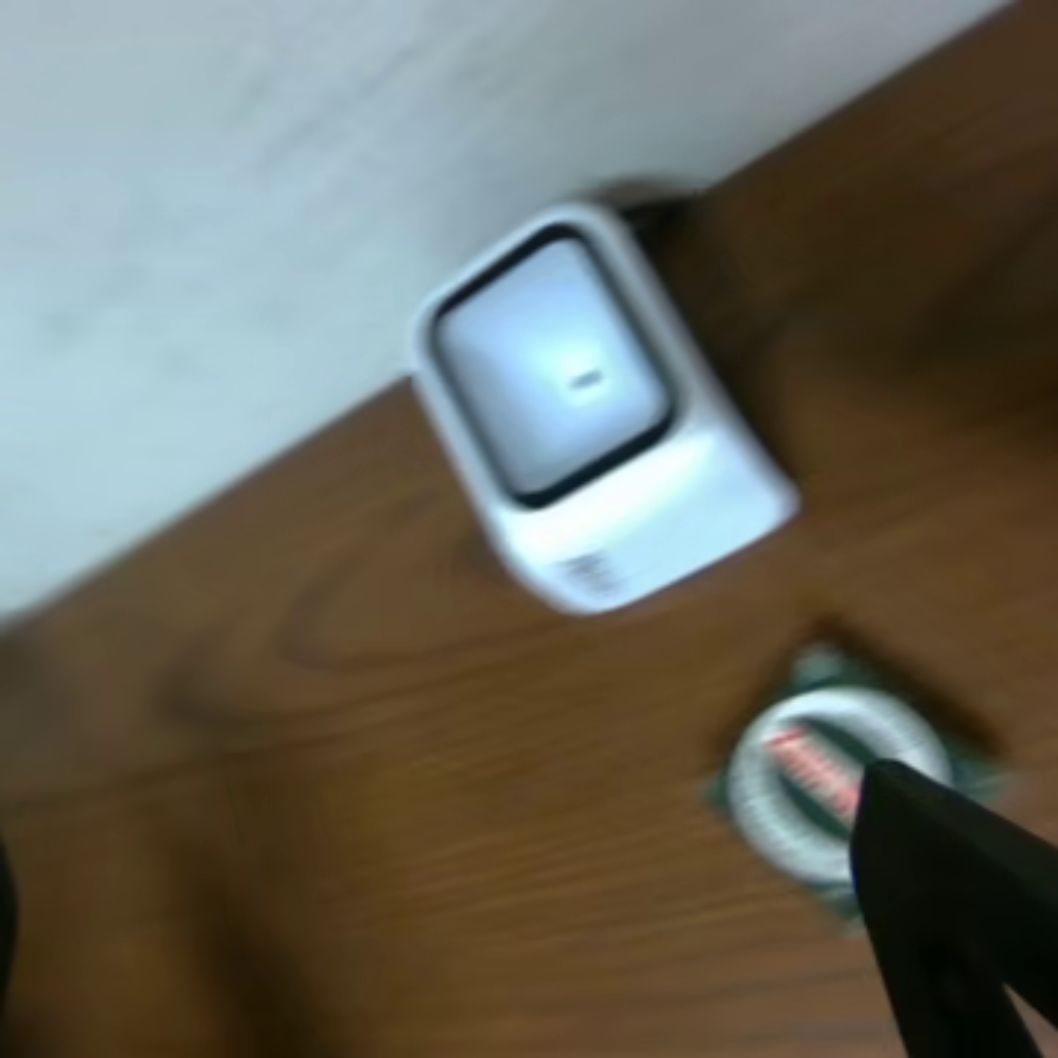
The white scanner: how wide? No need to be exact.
87 mm
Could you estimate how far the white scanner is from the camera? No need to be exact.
307 mm
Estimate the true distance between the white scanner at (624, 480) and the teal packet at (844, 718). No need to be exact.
106 mm
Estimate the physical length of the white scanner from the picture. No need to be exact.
134 mm
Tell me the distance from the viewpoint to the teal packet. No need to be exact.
310 mm
